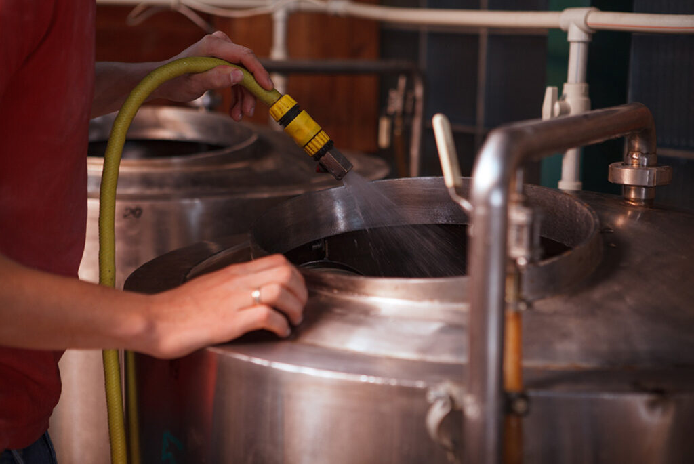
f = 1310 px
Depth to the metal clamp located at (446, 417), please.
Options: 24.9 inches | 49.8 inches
49.8 inches
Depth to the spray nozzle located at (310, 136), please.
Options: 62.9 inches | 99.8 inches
62.9 inches
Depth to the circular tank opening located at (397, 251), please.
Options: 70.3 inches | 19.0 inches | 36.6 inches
70.3 inches
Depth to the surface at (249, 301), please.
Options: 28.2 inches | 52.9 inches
52.9 inches
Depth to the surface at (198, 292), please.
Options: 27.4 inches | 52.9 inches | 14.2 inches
52.9 inches
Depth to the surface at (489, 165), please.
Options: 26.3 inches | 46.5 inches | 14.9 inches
46.5 inches
